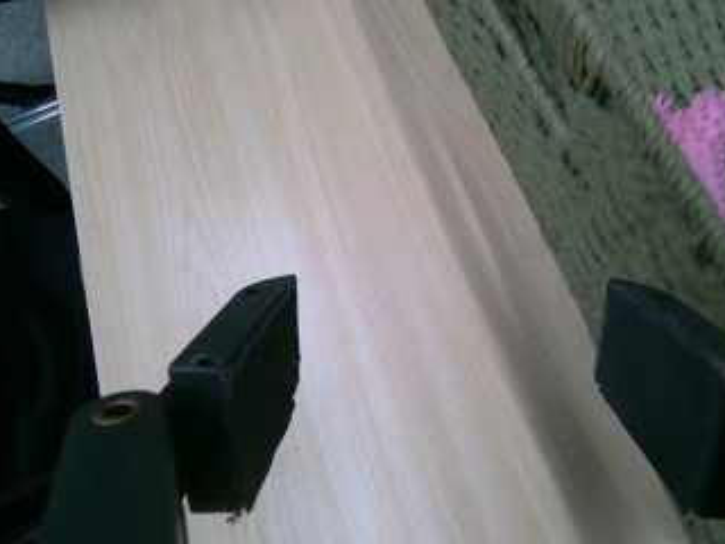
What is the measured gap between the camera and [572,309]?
22.2 cm

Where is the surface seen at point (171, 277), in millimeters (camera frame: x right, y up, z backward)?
(-104, -3, -279)

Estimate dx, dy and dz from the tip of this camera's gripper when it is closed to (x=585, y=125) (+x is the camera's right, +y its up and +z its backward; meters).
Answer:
(0.052, 0.052, -0.036)

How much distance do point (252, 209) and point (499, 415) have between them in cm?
16.9

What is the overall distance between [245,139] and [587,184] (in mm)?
203

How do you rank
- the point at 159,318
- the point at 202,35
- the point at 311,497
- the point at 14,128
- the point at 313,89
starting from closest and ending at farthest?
the point at 311,497
the point at 159,318
the point at 313,89
the point at 202,35
the point at 14,128

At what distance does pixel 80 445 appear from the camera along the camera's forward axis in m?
0.06

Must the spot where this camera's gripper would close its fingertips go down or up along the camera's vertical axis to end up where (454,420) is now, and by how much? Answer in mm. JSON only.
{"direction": "down", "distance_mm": 61}

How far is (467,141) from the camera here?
25.9cm

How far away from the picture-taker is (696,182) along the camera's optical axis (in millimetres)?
108

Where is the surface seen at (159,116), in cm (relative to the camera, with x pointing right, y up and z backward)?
(-12.5, 9.7, -31.6)

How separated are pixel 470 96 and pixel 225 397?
0.24 m

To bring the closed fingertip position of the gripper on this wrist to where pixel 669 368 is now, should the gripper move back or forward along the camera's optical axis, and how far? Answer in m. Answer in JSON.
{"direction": "back", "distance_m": 0.036}

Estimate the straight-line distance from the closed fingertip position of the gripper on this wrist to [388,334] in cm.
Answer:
13.1

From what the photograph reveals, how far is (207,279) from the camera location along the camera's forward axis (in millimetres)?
273

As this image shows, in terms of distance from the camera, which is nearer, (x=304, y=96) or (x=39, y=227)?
(x=304, y=96)

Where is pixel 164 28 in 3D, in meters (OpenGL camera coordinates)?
(-0.131, 0.163, -0.338)

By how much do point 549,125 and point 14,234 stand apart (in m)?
0.41

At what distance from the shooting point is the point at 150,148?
309 millimetres

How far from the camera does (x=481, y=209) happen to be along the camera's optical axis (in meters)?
0.25

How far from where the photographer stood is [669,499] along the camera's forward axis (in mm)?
191

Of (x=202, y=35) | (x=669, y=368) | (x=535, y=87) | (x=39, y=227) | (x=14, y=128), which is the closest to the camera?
(x=669, y=368)

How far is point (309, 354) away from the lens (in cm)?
24.7

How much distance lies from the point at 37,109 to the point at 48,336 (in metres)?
1.28

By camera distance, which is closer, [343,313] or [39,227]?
[343,313]

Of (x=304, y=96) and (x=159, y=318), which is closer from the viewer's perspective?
(x=159, y=318)

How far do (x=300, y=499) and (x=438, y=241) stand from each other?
139 mm
